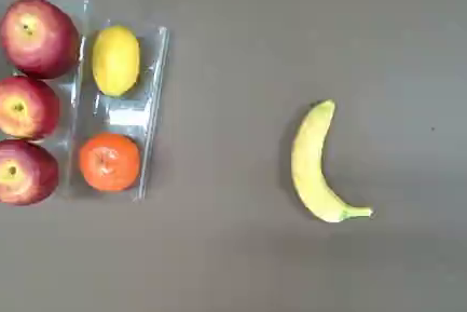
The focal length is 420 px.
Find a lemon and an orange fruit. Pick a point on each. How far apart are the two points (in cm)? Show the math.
Lemon: at (117, 46), depth ~ 48.3 cm
Orange fruit: at (109, 157), depth ~ 50.3 cm
Gap across the image ~ 12.6 cm
Depth gap = 50.3 - 48.3 = 2.0 cm
Distance = sqrt(gap across the image**2 + depth gap**2) = sqrt(12.6**2 + 2.0**2) = 12.8 cm
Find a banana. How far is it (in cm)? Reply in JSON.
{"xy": [323, 202], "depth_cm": 56.5}
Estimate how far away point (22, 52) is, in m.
0.416
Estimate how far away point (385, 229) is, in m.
0.598
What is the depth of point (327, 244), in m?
0.602
